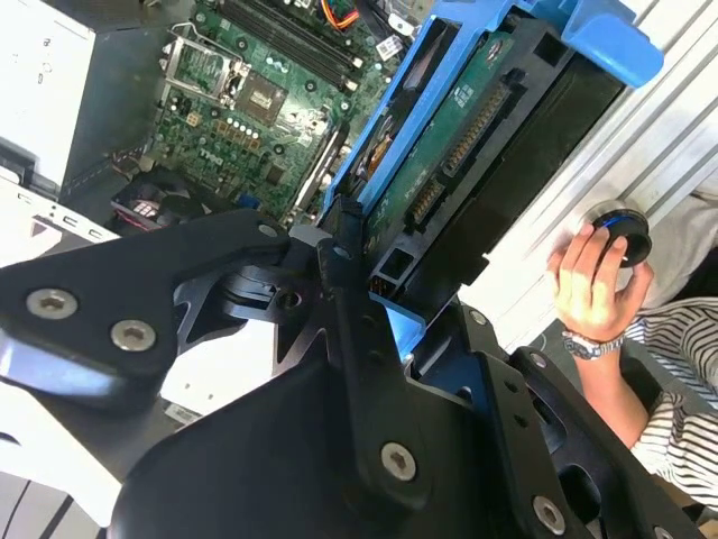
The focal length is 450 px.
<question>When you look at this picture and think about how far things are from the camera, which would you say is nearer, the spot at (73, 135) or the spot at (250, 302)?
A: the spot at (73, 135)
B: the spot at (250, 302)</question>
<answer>B: the spot at (250, 302)</answer>
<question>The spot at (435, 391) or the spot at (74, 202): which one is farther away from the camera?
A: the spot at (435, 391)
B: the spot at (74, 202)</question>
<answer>B: the spot at (74, 202)</answer>
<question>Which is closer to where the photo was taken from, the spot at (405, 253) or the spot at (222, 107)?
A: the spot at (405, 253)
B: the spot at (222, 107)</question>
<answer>A: the spot at (405, 253)</answer>
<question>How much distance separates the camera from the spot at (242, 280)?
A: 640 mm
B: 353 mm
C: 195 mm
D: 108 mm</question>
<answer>D: 108 mm</answer>
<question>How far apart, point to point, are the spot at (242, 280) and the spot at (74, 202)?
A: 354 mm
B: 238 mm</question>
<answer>A: 354 mm</answer>
